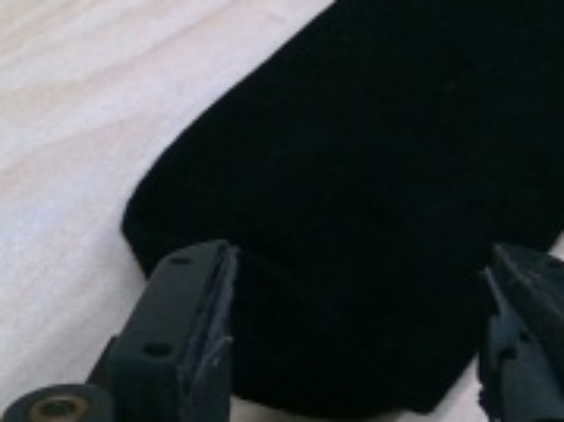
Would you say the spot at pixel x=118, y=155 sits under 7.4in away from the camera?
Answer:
Yes
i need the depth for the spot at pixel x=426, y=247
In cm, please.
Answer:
13.2
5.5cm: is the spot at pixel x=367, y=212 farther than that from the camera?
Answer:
Yes
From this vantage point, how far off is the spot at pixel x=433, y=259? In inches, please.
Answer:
5.1
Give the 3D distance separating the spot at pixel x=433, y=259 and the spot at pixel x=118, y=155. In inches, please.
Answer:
2.7
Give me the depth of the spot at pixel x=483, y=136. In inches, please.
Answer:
5.9
